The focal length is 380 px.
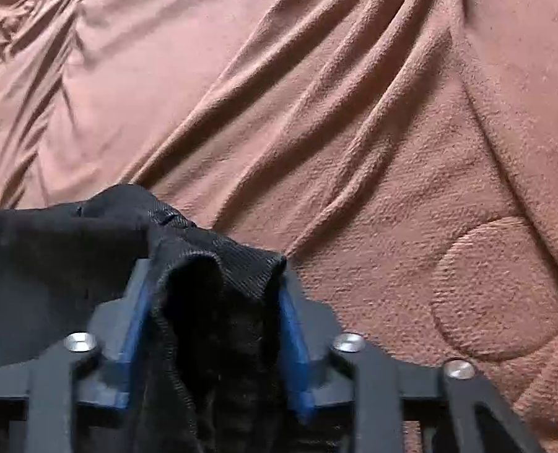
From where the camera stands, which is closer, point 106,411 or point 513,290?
point 106,411

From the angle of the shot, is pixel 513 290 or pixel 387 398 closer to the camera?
pixel 387 398

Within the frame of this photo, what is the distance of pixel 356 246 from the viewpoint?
15.3cm

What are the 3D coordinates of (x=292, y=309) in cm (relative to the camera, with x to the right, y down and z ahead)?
(0.4, 2.1, 9.8)

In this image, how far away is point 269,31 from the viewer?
0.684ft

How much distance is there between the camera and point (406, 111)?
0.15 m

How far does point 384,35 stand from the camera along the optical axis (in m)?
0.17

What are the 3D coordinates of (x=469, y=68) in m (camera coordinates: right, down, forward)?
(0.084, -0.063, 0.145)

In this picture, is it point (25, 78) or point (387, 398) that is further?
point (25, 78)

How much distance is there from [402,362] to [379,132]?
4.08 inches

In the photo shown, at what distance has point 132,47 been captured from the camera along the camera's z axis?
29.6 centimetres

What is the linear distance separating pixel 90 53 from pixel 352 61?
298 millimetres

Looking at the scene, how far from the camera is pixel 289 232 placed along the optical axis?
6.77 inches

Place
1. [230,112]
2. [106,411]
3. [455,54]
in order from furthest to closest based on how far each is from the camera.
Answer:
[230,112], [455,54], [106,411]

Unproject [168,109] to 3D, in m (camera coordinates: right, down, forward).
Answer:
(-0.073, -0.078, 0.246)

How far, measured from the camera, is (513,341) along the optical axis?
111 millimetres

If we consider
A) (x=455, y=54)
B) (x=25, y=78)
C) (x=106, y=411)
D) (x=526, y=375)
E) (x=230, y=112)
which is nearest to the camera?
(x=106, y=411)

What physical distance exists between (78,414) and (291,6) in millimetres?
227

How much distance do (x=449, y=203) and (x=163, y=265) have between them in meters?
0.10

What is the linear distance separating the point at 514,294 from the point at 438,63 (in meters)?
0.10

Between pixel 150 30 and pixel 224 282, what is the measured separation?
26.9cm

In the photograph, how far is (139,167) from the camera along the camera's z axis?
9.17 inches

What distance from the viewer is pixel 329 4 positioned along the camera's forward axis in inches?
7.45
